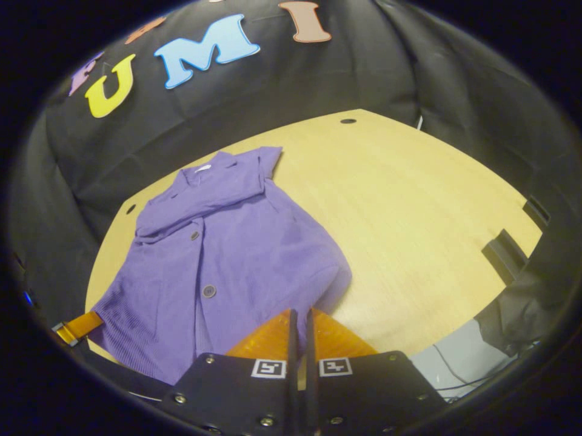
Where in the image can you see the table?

x=414, y=229

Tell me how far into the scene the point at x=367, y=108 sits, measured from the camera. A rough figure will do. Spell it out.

Twenty-five inches.

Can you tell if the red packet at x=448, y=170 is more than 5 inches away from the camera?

Not in view.

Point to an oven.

Can't see any oven.

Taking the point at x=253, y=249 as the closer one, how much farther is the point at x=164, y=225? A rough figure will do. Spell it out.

Three inches.

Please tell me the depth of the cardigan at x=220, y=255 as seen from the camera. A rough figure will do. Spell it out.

Ten inches.

